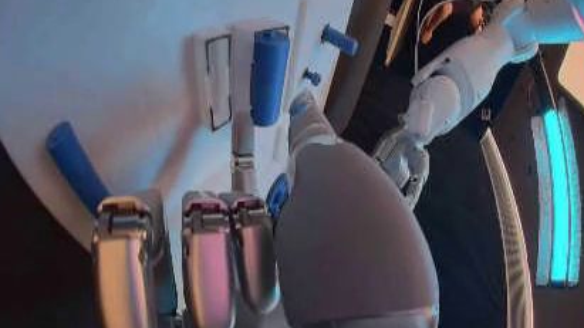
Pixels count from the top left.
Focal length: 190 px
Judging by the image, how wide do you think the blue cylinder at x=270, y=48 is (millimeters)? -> 25 mm
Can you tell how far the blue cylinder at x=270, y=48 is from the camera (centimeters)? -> 11.8 cm
